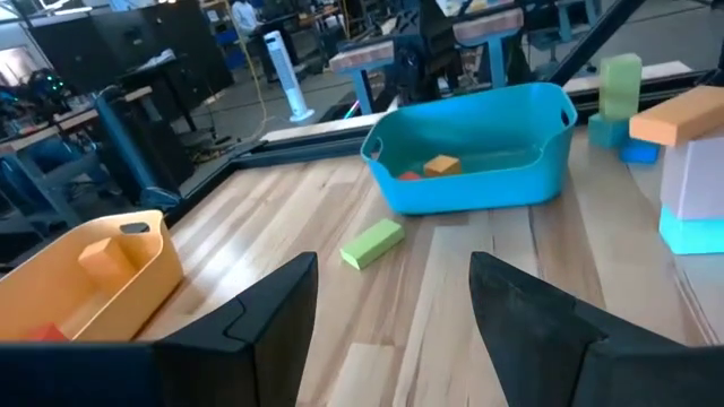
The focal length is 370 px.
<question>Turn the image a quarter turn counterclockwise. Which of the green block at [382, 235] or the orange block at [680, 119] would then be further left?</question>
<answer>the orange block</answer>
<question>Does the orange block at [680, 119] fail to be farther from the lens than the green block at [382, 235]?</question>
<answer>yes</answer>
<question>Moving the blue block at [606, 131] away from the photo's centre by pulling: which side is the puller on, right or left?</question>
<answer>right</answer>
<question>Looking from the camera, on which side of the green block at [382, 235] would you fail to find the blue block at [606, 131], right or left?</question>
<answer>left</answer>
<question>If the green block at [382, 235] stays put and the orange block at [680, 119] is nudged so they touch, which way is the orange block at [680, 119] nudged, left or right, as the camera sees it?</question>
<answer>left</answer>
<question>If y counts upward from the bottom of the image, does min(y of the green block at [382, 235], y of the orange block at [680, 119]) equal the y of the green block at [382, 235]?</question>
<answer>yes</answer>
